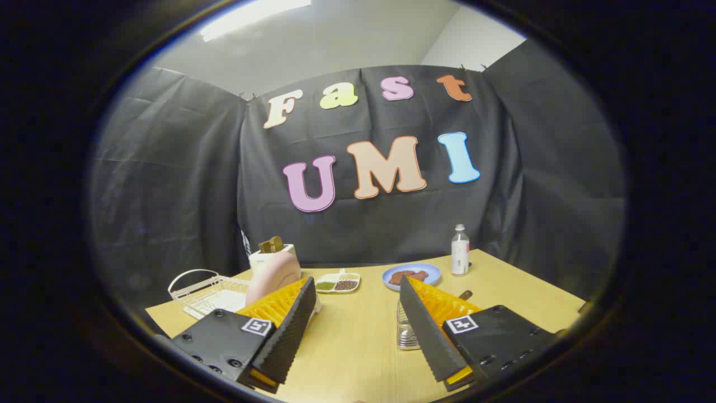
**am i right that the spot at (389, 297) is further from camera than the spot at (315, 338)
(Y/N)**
Y

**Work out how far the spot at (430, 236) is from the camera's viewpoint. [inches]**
33.0

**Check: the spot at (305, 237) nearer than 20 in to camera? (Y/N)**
N

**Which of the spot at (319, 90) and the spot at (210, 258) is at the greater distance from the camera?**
spot at (319, 90)

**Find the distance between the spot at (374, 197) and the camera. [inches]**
35.1

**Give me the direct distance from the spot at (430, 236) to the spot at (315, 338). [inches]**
28.2

